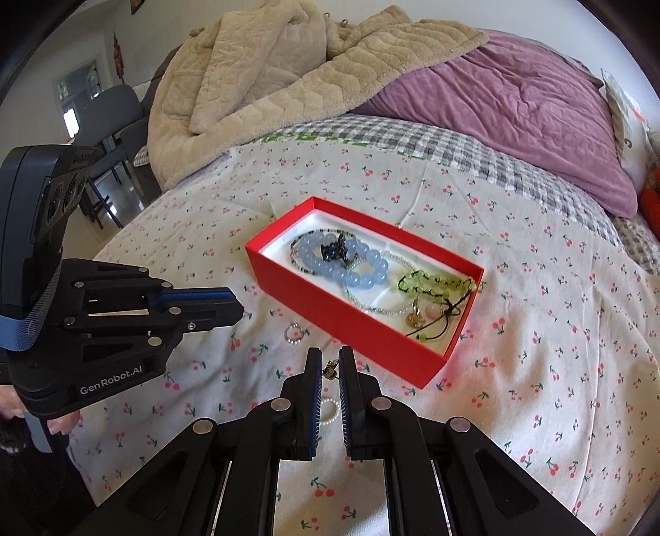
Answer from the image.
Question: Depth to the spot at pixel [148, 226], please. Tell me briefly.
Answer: 36.6 centimetres, roughly.

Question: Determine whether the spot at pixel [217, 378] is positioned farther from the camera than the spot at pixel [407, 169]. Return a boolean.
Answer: False

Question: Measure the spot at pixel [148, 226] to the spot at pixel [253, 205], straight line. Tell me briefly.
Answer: Close to 22.8 centimetres.

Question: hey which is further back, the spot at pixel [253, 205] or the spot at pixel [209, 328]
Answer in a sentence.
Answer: It would be the spot at pixel [253, 205].

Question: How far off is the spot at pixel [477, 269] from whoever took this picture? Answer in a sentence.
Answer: I'd say 17.8 centimetres.

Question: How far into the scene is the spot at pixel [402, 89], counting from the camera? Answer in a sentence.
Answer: It's about 43.2 centimetres away.

